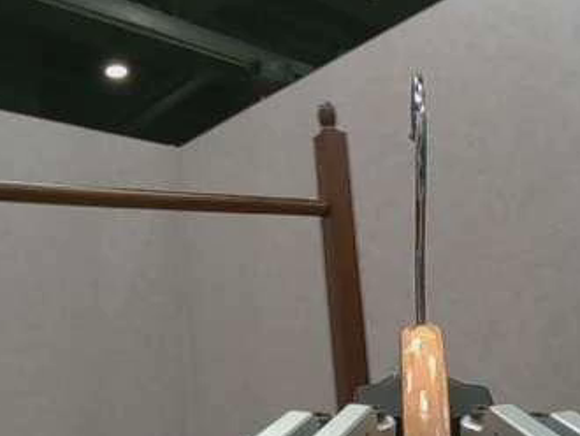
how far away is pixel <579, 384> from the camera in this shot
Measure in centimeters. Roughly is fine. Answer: Around 145 centimeters.
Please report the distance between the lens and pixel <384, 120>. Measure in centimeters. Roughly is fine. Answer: Around 203 centimeters.
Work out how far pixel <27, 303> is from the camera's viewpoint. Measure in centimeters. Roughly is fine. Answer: Around 244 centimeters.
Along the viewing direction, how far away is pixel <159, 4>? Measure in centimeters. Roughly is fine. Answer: Around 512 centimeters.
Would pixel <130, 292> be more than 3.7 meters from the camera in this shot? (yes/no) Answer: No.
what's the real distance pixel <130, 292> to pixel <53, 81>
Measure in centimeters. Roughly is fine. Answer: Around 409 centimeters.
